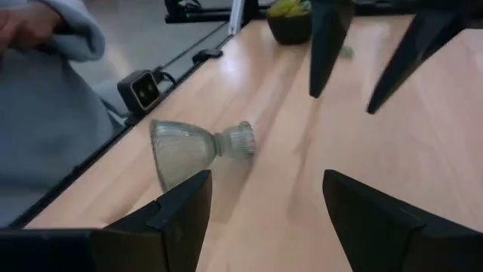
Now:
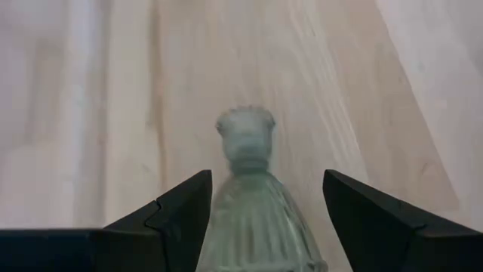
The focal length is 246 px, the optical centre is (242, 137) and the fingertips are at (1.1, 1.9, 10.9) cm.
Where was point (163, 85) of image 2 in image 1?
[315, 132]
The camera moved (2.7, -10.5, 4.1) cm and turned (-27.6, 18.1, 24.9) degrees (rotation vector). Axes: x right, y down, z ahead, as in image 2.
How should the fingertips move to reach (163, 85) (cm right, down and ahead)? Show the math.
Match in image 1: (315, 132)
Lens distortion: small
Corrected for the turn = (315, 132) rotated by (27.6, -18.1, -24.9) degrees = (203, -10)
Parallax in y = -10 − 85 = -95 px
Pixels from centre = -10 − 137 = -147 px
Depth = (focal length × move down − pixels from centre × move ahead) / parallax = (246 × (-10.5) − (-147) × 4.1) / (-95) = (-2583 − (-602.7)) / (-95) = -1980.3 / (-95) = 20.8 cm
Right of the camera = (x − centre x) × depth / focal length = (163 − 242) × 20.8 / 246 = -6.7 cm
Down from the camera = (y − centre y) × depth / focal length = (85 − 137) × 20.8 / 246 = -4.4 cm
From the fingertips = (right, down, depth) − fingertips = (-6.7, -4.4, 20.8) − (1.1, 1.9, 10.9) = (-7.8, -6.3, 9.9) cm
Between the fingers? no
